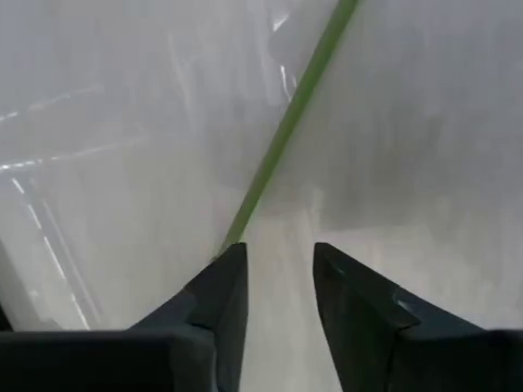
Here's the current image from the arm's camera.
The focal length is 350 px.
Prompt: What's the approach distance from the fingertips to the loose stem located at [282, 132]? Tell me briefly.
Response: 2.1 cm more.

Prompt: gripper axis vs the loose stem located at [282, 132]: inside 2 cm? (yes/no)
Response: No.

